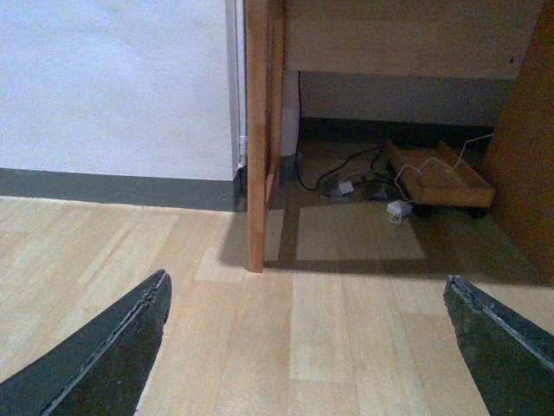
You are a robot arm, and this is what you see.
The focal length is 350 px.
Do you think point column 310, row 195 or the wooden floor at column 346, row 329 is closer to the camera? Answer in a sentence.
The nearer one is the wooden floor at column 346, row 329.
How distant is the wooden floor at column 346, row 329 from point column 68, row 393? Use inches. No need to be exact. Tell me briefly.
Estimated: 28 inches.
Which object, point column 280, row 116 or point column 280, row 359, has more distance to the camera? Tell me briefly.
Point column 280, row 116.
